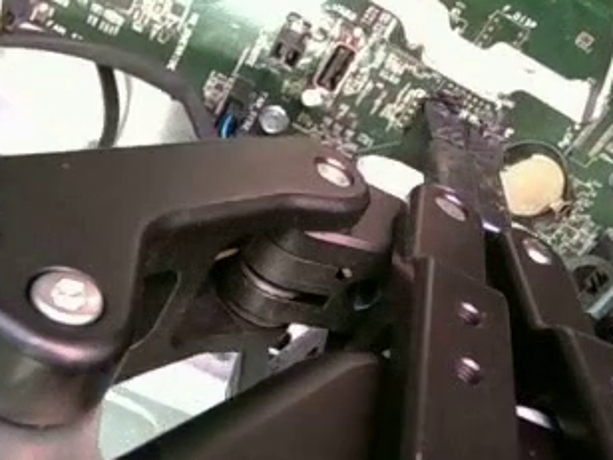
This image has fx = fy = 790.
Need the farther of the spot at (231, 435) and the spot at (602, 84) from the camera.
Answer:
The spot at (602, 84).
Please tell me the depth of the spot at (530, 351) as seen from the camera. Use cm.
Answer:
10.4 centimeters.
Is the spot at (446, 283) more distant from the camera than 17 centimeters? (yes/no)
Answer:
No.
The spot at (339, 259) vs the spot at (128, 14): is the first one nearer the camera? (yes/no)
Answer:
Yes.
For this image, determine the depth of the spot at (574, 14). Use cm.
Answer:
19.6 centimeters.
